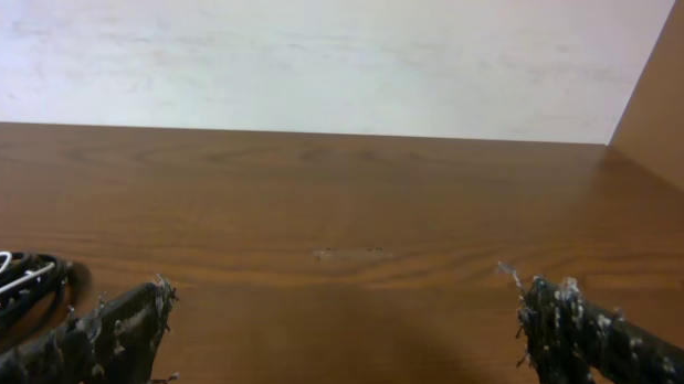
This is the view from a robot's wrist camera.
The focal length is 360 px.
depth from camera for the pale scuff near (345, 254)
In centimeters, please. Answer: Close to 36 cm.
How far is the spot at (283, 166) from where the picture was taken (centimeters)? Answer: About 50 cm.
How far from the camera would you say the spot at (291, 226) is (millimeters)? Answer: Looks like 385 mm.
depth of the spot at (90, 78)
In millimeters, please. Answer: Roughly 534 mm.
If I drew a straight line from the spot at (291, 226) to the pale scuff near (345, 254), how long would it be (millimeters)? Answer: roughly 70 mm
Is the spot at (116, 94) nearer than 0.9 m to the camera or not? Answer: yep
